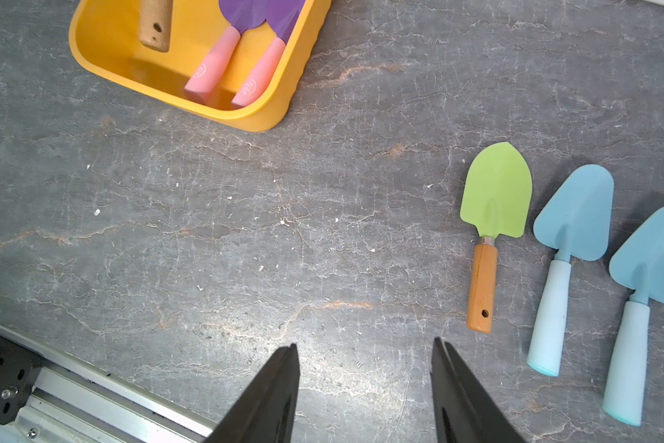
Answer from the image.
**Question:** To get to the purple shovel near x=281, y=11, what vertical direction in the photo does the blue shovel near x=571, y=227 need to move in?
**Answer:** Up

**Question:** Judging by the image, which way, down or up, should the purple shovel near x=281, y=11 go to reach the pink handle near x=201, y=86?
**Answer:** Down

**Question:** Hey, are your fingertips off to the left of the blue shovel near x=571, y=227?
**Answer:** Yes

